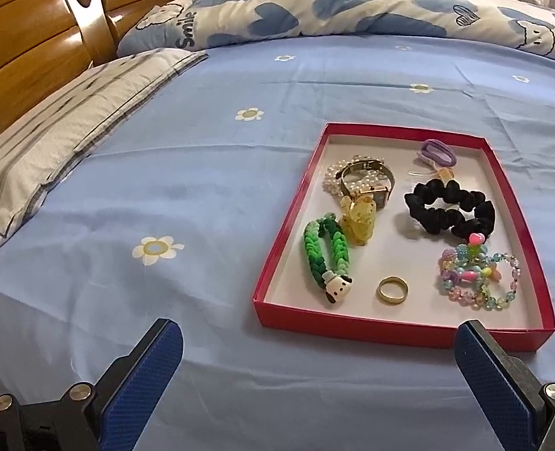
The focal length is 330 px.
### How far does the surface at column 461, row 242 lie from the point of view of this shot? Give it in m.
0.257 m

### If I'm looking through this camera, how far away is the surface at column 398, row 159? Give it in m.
0.368 m

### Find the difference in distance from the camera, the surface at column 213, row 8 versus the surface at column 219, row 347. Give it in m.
0.636 m

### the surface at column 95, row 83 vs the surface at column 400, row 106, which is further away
the surface at column 95, row 83

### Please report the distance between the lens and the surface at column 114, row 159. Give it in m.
0.462 m

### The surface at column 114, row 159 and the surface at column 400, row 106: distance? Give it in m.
0.462 m

